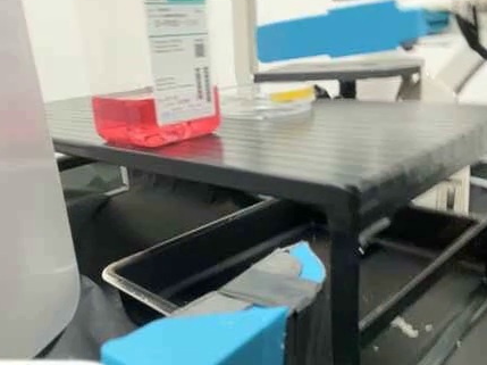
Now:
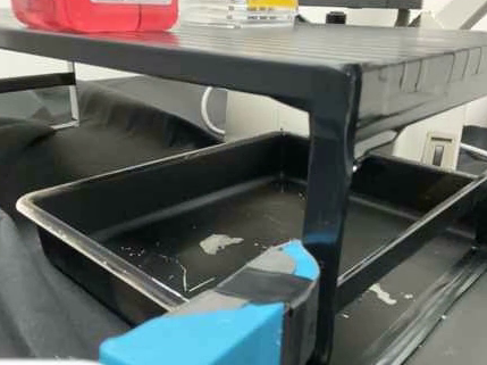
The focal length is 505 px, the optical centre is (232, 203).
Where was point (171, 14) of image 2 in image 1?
[215, 121]
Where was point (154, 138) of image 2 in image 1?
[198, 196]
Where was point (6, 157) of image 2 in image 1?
[76, 228]
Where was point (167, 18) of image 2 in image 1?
[212, 124]
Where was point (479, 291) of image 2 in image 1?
out of view
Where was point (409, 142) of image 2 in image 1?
hidden
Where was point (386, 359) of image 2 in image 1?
out of view
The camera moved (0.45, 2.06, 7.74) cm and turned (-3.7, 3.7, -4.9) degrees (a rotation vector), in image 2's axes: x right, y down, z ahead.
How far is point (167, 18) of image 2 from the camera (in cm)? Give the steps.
Match in image 1: (212, 124)
Lens distortion: small
Corrected for the turn = (212, 124) rotated by (3.7, -3.7, 4.9) degrees = (187, 87)
Disparity in y = 87 - 18 = 69 px
Pixels from centre = 87 - 203 = -116 px
Depth = (focal length * move down - pixels from centre * move ahead) / disparity = (505 * 2.06 - (-116) * 7.74) / 69 = (1040.3 - (-897.84)) / 69 = 1938.14 / 69 = 28.1 cm
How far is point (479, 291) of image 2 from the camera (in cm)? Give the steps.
Match in image 1: out of view, so can't triangulate
Depth ~ 32.7 cm
